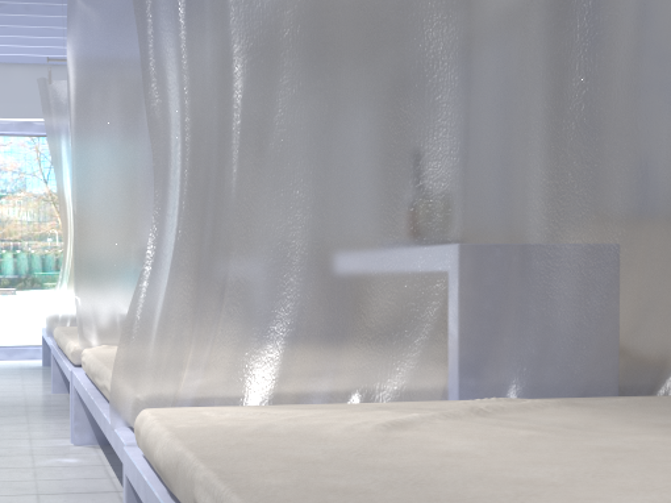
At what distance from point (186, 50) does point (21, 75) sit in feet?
24.2

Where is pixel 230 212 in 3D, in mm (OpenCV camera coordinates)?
(-236, -87, 2625)

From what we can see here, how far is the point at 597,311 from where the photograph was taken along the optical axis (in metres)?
2.84

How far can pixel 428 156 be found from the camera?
2731 mm

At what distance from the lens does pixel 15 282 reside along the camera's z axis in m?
11.1

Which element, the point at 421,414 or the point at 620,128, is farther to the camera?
the point at 620,128

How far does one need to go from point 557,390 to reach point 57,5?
5926mm

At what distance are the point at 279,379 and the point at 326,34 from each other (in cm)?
78

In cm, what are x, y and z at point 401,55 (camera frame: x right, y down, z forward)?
(15, -45, 273)

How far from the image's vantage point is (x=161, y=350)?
2.54m

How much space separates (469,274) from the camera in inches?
107

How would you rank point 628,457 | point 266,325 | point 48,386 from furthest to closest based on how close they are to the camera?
point 48,386 > point 266,325 > point 628,457

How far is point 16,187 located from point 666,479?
10.3 metres

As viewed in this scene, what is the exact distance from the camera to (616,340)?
9.36ft

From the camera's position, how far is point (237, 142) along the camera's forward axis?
104 inches

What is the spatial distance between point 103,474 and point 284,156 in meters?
1.73

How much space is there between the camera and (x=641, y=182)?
112 inches

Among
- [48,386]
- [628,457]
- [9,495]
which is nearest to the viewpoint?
[628,457]

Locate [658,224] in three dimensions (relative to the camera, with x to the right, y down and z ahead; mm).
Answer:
(764, -61, 2886)

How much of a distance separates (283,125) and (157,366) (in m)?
0.61

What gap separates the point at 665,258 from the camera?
2922mm

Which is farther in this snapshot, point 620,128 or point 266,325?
point 620,128

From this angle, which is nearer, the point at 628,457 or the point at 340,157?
the point at 628,457
